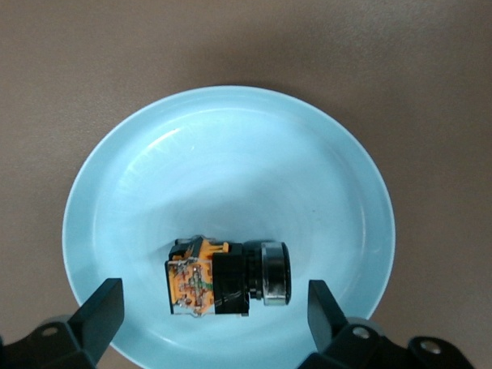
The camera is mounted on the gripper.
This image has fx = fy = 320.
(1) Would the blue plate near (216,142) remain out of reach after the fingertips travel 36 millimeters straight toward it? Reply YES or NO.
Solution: YES.
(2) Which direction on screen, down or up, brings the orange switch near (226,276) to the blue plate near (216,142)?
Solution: up
